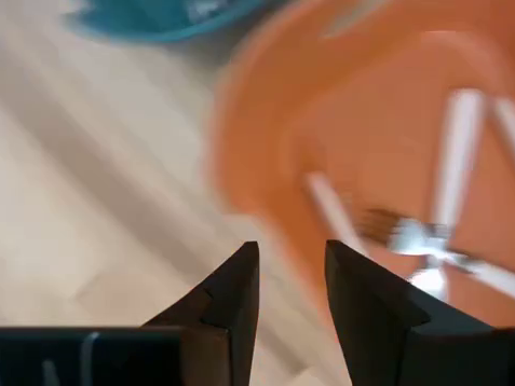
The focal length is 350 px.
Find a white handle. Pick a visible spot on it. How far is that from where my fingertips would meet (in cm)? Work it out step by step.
Where the fingertips would meet: pixel (295, 252), depth ≈ 10.9 cm
White handle: pixel (465, 101), depth ≈ 21.6 cm
Ahead = object depth - fingertip depth = 21.6 - 10.9 = 10.7 cm
Right of the fingertips ≈ 11.6 cm
Down from the fingertips ≈ -7.5 cm
Straight-line distance = √(ahead² + right² + down²) = √(10.7² + 11.6² + (-7.5)²) = 17.5 cm
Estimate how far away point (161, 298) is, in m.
0.25
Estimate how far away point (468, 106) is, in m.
0.22
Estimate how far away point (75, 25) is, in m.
0.23
